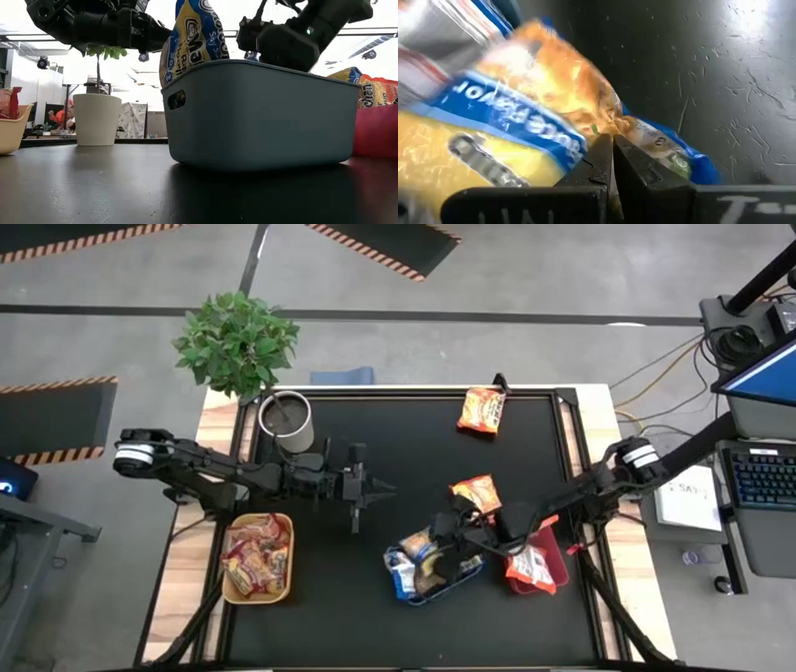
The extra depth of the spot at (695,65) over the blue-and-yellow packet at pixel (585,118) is 0.09 m.
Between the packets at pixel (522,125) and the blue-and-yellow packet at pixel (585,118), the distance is 0.03 m.
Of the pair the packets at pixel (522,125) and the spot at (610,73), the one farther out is the spot at (610,73).
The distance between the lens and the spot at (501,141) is 0.09 m.
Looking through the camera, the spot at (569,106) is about 0.10 m away.
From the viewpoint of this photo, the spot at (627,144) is 0.09 m away.
